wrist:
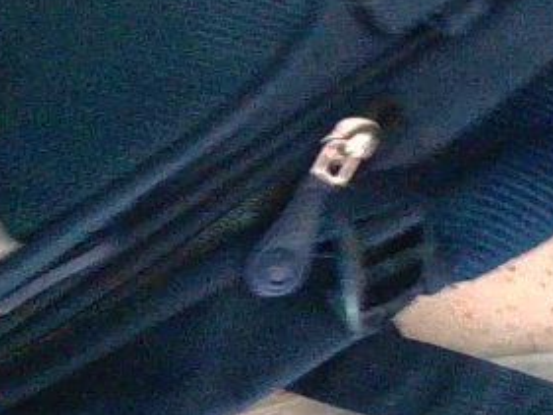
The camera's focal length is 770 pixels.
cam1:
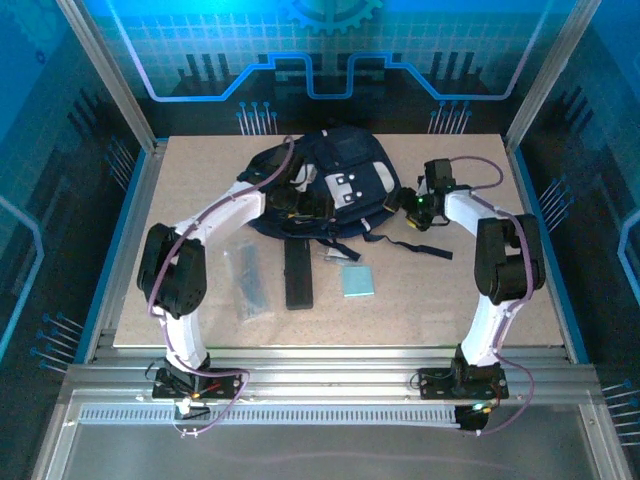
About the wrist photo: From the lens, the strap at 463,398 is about twenty-two centimetres away.
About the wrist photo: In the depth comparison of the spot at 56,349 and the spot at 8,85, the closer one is the spot at 8,85.
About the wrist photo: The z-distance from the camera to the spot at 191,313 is eighteen centimetres.
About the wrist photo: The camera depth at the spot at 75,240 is fifteen centimetres.
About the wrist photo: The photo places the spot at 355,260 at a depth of eighteen centimetres.
